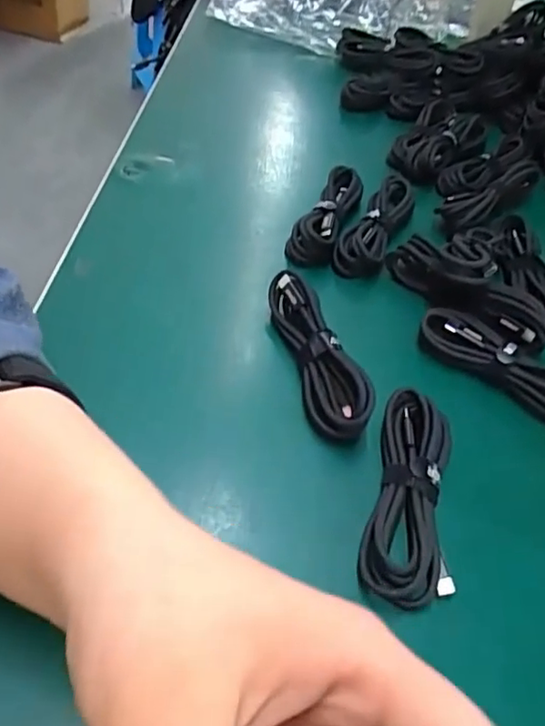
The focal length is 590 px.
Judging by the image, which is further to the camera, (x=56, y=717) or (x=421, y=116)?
(x=421, y=116)

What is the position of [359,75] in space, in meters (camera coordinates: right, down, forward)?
(0.092, -0.303, 0.628)

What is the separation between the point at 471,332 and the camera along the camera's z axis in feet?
1.184

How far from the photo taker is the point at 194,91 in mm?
569

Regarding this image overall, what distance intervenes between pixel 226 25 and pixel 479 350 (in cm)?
52.4

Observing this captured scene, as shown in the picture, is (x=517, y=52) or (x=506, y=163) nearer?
(x=506, y=163)

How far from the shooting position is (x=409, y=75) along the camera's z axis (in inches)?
23.86

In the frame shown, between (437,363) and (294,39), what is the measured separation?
0.509 meters

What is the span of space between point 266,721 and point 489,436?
0.276 meters

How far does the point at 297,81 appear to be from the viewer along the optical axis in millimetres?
659

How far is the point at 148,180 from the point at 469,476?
31.8 cm

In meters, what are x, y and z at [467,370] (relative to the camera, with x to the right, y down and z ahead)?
(0.118, 0.005, 0.362)

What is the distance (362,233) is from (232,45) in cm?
39.5

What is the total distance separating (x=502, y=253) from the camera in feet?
1.384

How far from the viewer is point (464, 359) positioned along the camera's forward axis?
0.361 m

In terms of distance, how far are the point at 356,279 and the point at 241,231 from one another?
9.5cm

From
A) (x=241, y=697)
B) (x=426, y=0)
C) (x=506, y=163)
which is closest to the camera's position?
(x=241, y=697)

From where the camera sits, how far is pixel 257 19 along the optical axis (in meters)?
0.699

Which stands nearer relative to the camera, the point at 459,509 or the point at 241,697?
the point at 241,697

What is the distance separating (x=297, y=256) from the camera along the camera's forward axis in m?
0.417

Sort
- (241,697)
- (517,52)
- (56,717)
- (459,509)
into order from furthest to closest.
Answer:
(517,52)
(459,509)
(56,717)
(241,697)

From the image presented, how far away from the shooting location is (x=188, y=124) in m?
0.523

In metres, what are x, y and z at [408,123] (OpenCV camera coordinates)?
(0.132, -0.233, 0.580)
